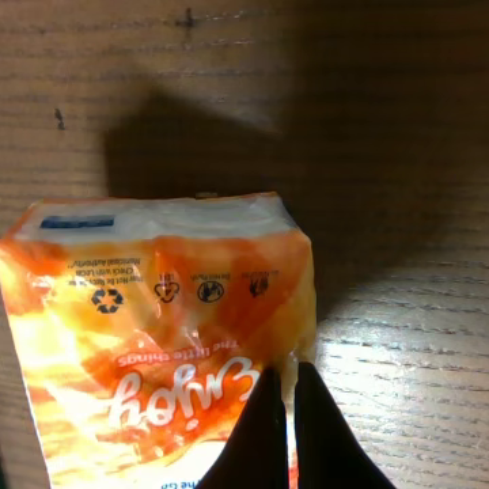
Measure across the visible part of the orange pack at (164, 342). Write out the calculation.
Physical span: about 5.8 cm
Edge pixels: (17, 347), (314, 338)
Span in the image = sqrt((314 - 17)^2 + (347 - 338)^2) = 297 px
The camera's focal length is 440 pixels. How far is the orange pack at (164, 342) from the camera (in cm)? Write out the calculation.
Depth = focal length * physical span / span in the image = 440 * 5.8 / 297 = 8.6 cm
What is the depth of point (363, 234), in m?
0.10
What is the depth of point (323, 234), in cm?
9.8
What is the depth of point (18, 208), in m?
0.11
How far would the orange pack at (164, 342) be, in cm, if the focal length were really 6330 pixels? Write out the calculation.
Depth = focal length * physical span / span in the image = 6330 * 5.8 / 297 = 123.6 cm
